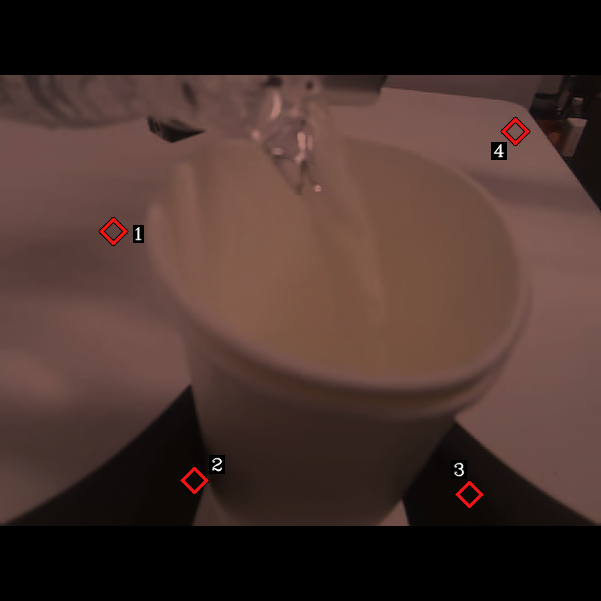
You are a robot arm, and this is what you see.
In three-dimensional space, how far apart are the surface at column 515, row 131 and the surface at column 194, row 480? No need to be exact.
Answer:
45 cm
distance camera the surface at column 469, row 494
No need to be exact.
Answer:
8 cm
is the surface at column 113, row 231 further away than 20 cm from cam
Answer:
yes
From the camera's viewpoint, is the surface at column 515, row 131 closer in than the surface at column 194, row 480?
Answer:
no
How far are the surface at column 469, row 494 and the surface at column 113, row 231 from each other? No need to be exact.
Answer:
23 cm
